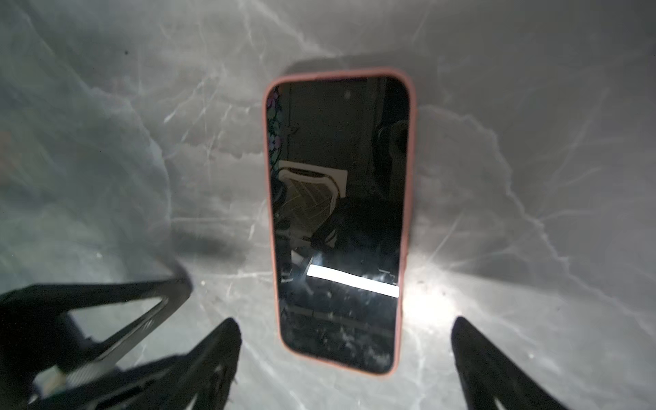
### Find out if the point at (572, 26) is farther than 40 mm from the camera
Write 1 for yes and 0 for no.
1

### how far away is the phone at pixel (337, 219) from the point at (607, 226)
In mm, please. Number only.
115

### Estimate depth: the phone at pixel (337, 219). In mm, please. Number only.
120

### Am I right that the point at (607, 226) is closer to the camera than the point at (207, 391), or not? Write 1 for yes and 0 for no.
0

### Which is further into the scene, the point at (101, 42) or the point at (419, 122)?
point at (101, 42)

